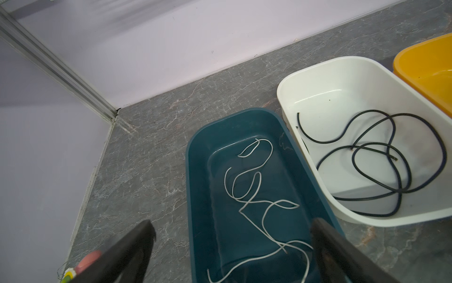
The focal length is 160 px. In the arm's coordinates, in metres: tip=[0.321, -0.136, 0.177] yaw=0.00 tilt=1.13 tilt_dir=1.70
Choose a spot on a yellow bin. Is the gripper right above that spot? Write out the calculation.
Yellow bin: pixel (415, 61)
Spot straight below the gripper: (258, 253)
Gap right in the picture ≈ 0.296 m
Gap up in the picture ≈ 0.238 m
Picture right, in the arm's axes = (cos(yaw), sin(yaw)) = (cos(0.00), sin(0.00)) = (1.000, 0.000)
Picture up, in the arm's axes = (-sin(yaw), cos(yaw)) = (0.000, 1.000)
Move = gap right · picture right + gap up · picture up = 0.296 · (1.000, 0.000) + 0.238 · (0.000, 1.000) = (0.296, 0.238) m
Goal = tip + move = (0.321, -0.136) + (0.296, 0.238) = (0.617, 0.102) m
Distance to move = √(0.296² + 0.238²) = 0.380 m
Lined up (within 0.02 m)? 0.380 ≥ 0.02, so no
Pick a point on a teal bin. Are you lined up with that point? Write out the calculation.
Teal bin: pixel (226, 241)
Spot straight below the gripper: (258, 253)
Gap right in the picture ≈ -0.045 m
Gap up in the picture ≈ 0.015 m
Picture right, in the arm's axes = (cos(yaw), sin(yaw)) = (cos(0.00), sin(0.00)) = (1.000, 0.000)
Picture up, in the arm's axes = (-sin(yaw), cos(yaw)) = (0.000, 1.000)
Move = gap right · picture right + gap up · picture up = -0.045 · (1.000, 0.000) + 0.015 · (0.000, 1.000) = (-0.045, 0.015) m
Goal = tip + move = (0.321, -0.136) + (-0.045, 0.015) = (0.276, -0.121) m
Distance to move = √((-0.045)² + 0.015²) = 0.047 m
Lined up (within 0.02 m)? 0.047 ≥ 0.02, so no
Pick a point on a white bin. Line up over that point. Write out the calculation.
White bin: pixel (347, 85)
Spot straight below the gripper: (258, 253)
Gap right in the picture ≈ 0.203 m
Gap up in the picture ≈ 0.242 m
Picture right, in the arm's axes = (cos(yaw), sin(yaw)) = (cos(0.00), sin(0.00)) = (1.000, 0.000)
Picture up, in the arm's axes = (-sin(yaw), cos(yaw)) = (0.000, 1.000)
Move = gap right · picture right + gap up · picture up = 0.203 · (1.000, 0.000) + 0.242 · (0.000, 1.000) = (0.203, 0.242) m
Goal = tip + move = (0.321, -0.136) + (0.203, 0.242) = (0.524, 0.106) m
Distance to move = √(0.203² + 0.242²) = 0.316 m
Lined up before the move (within 0.02 m)? 0.316 ≥ 0.02, so no
